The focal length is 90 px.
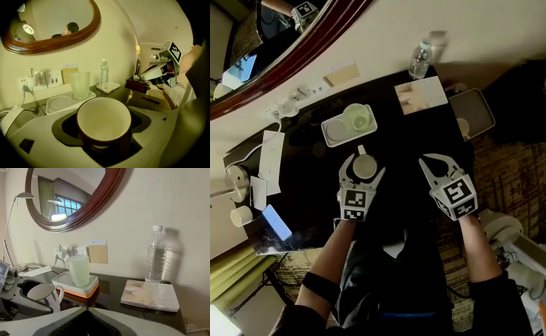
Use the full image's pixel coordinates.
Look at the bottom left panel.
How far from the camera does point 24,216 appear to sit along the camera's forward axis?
61.3 cm

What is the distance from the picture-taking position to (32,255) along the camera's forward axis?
69.5cm

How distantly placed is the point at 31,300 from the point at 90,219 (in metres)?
0.390

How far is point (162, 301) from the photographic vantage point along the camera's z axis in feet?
0.739

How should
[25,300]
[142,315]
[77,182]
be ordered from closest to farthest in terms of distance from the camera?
[25,300]
[142,315]
[77,182]

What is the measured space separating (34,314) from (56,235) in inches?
19.17

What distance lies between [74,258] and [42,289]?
0.152 meters

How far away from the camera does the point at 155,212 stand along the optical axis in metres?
0.314

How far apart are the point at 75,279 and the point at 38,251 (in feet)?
1.963

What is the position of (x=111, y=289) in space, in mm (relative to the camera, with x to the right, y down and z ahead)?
(28, 142, 330)

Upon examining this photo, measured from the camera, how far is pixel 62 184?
40.7 centimetres

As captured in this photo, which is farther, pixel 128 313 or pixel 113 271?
pixel 113 271

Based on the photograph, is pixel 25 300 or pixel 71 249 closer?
pixel 25 300

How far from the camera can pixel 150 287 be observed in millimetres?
289

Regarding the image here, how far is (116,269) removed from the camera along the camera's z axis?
425 millimetres

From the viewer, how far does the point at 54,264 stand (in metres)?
0.588

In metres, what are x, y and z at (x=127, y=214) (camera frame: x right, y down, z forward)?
(0.090, -0.151, 0.353)
